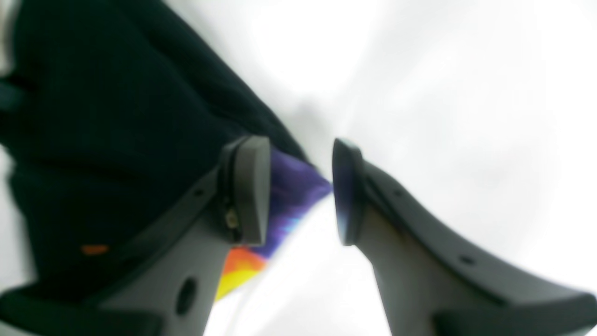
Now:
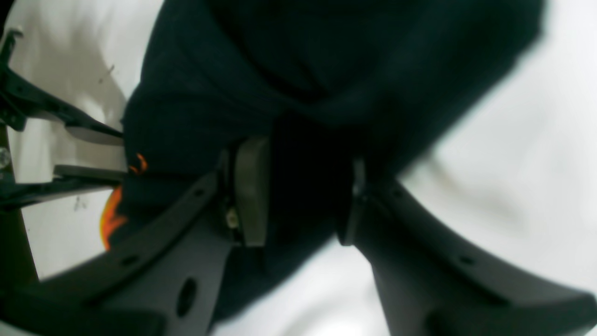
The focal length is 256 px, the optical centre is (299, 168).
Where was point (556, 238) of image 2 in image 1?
[305, 101]
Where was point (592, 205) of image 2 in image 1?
[319, 81]
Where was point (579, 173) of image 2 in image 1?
[311, 65]
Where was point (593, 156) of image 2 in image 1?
[316, 55]
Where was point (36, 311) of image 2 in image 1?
on the gripper
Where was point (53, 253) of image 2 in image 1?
out of view
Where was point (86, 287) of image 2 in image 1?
on the gripper
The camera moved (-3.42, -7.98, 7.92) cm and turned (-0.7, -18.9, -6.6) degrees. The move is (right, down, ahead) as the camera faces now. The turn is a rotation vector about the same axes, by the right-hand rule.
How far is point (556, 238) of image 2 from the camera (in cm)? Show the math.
Same point in image 1: (305, 101)
Lens distortion: small
Without the rotation = (305, 101) rotated by (0.7, 18.9, 6.6) degrees = (402, 99)
Parallax in x = 402 - 556 = -154 px
Pixels from centre = 402 - 299 = 103 px
Depth = (focal length · move right - pixels from centre · move ahead) / parallax = (256 · (-3.42) - 103 · 7.92) / (-154) = (-875.52 - 815.76) / (-154) = -1691.28 / (-154) = 11.0 cm
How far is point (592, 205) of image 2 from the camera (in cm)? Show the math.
Same point in image 1: (319, 81)
Lens distortion: too large to triangulate
Estimated depth ≈ 10.4 cm
